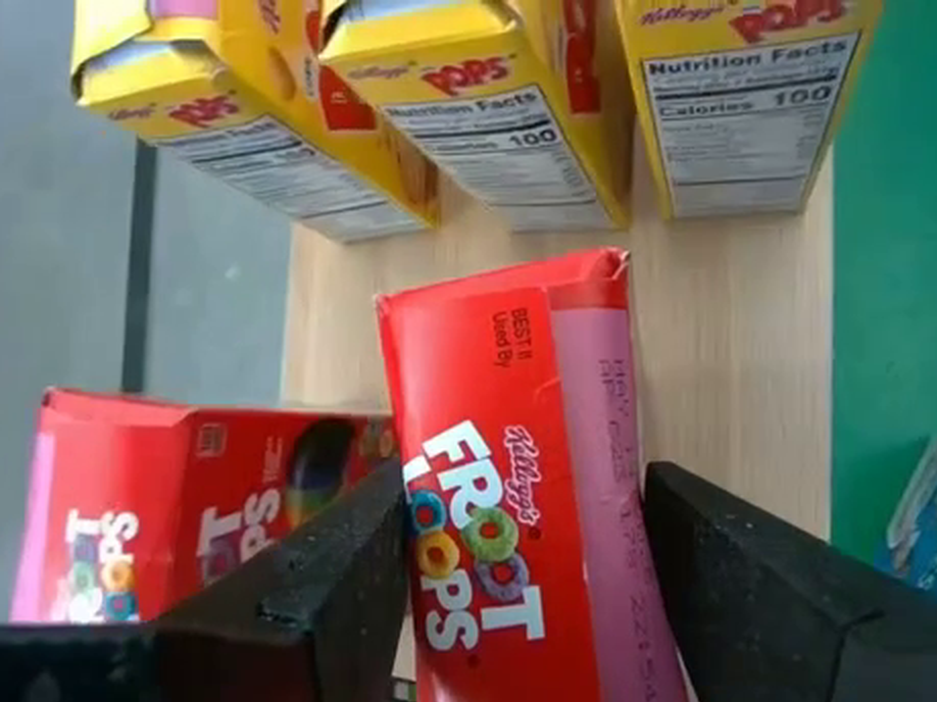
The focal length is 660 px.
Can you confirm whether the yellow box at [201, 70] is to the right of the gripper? no
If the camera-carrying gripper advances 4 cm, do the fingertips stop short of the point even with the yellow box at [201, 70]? yes
